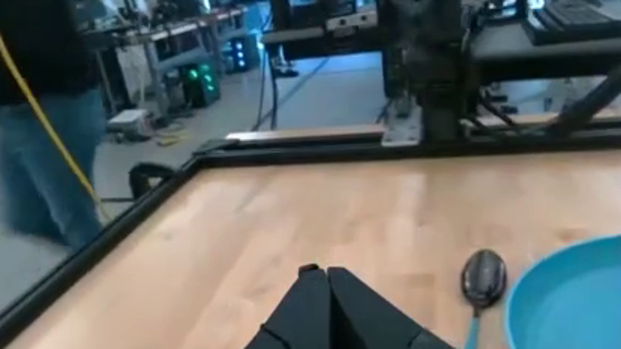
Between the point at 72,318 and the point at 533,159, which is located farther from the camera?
the point at 533,159

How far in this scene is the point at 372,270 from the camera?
43.4 centimetres

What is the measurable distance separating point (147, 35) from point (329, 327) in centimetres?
483.1

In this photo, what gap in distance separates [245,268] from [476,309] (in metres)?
0.213

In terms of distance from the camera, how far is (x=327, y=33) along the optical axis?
1.080 meters

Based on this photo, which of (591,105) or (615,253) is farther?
(591,105)

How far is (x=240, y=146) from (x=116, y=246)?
0.301 metres

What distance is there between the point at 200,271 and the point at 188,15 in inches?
189.02

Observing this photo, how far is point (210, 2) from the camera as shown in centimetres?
493.1

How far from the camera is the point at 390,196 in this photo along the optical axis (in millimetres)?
574

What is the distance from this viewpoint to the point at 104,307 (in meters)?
0.427

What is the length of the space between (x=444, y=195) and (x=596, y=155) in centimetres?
20.5

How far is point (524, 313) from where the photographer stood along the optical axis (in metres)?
0.321

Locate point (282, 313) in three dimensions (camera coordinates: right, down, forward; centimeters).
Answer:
(-0.5, 2.3, 7.9)

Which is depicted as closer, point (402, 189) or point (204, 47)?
point (402, 189)

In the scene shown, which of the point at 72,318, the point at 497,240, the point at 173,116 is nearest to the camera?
the point at 72,318

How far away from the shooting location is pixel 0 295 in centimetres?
214.4

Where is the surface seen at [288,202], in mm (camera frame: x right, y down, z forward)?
(-27, 35, 593)

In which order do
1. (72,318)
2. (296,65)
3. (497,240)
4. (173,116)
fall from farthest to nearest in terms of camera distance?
1. (173,116)
2. (296,65)
3. (497,240)
4. (72,318)

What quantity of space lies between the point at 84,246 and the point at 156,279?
113 millimetres

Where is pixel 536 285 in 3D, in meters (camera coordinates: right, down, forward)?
(0.158, 0.078, 0.343)

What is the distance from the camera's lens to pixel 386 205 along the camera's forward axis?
55.4 centimetres

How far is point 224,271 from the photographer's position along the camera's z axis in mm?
462
